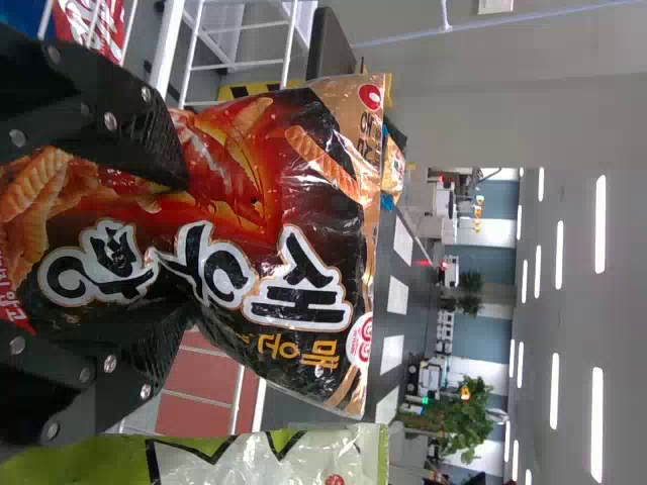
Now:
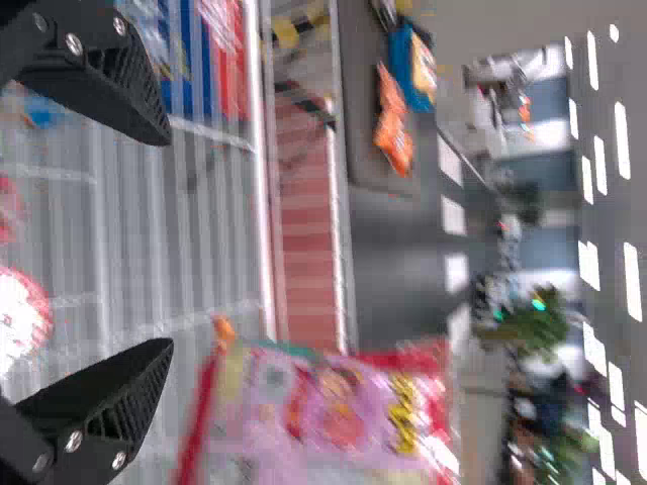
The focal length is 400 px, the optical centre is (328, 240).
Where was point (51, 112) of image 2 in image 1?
out of view
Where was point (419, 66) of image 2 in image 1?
[389, 170]
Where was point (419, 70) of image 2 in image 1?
[388, 175]
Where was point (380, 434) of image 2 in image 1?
out of view
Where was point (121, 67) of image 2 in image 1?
moved
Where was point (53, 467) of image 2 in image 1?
on the gripper
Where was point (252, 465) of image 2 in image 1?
out of view
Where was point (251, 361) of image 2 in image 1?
out of view
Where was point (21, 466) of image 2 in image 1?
on the gripper
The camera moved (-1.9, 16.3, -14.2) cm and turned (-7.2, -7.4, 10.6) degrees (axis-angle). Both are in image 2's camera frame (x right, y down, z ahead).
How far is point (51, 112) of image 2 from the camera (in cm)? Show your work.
Match in image 1: out of view, so can't triangulate
Depth ≈ 41.9 cm
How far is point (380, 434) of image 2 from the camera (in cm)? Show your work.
Match in image 1: out of view, so can't triangulate
Depth ≈ 29.4 cm
